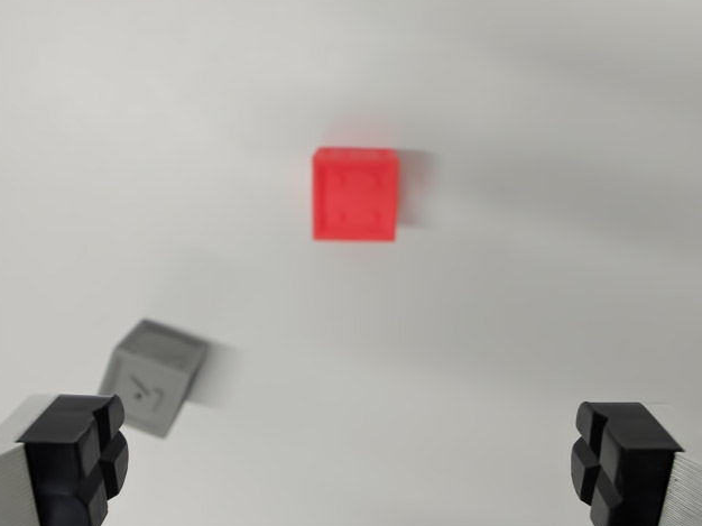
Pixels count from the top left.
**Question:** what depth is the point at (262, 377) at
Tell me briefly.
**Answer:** 450 millimeters, roughly.

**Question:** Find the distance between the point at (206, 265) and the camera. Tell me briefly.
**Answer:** Maybe 426 millimeters.

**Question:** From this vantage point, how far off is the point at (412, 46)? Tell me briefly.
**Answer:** The camera is 381 millimeters from the point at (412, 46).

